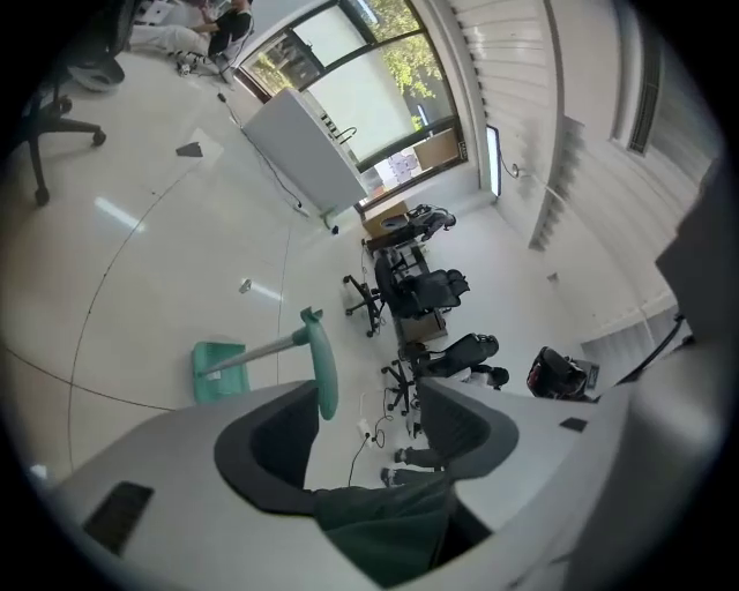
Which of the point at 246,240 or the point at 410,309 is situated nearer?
the point at 246,240

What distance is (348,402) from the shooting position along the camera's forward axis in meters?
2.06

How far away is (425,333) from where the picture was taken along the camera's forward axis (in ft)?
15.56

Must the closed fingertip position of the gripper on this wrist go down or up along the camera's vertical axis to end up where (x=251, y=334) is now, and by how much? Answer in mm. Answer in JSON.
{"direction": "down", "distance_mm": 295}

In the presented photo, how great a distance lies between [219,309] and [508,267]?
7.04 m

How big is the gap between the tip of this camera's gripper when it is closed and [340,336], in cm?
252.7

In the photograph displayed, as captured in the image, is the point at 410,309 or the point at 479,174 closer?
the point at 410,309

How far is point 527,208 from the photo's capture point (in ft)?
13.51

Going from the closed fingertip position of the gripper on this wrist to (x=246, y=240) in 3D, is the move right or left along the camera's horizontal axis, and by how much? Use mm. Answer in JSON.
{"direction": "left", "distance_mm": 1409}

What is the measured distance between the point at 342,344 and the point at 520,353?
5241 mm

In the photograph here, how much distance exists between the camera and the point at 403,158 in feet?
16.99

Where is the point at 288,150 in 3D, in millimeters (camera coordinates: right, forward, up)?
(-1546, 2387, 2558)

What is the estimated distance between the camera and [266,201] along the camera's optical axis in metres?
2.08

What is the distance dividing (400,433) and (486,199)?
27.034ft

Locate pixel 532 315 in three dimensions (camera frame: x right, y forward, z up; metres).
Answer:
(4.881, 4.311, -0.662)

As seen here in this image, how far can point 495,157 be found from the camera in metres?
3.33

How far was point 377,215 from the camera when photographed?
626.0 centimetres

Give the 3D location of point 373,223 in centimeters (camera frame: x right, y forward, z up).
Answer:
(-6.6, 643.6, 274.4)

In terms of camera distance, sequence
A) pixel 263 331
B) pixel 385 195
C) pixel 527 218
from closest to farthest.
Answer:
pixel 263 331 < pixel 527 218 < pixel 385 195

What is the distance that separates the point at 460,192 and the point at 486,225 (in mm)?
1723

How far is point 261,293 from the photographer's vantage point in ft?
5.17

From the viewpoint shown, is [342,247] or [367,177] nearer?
[342,247]

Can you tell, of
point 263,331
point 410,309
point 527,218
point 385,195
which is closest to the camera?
point 263,331

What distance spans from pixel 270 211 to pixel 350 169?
174.4 centimetres

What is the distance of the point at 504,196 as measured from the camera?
5.05m

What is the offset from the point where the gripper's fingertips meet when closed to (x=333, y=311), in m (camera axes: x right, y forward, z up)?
(-0.647, 2.487, -0.201)

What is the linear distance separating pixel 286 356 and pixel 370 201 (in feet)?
21.42
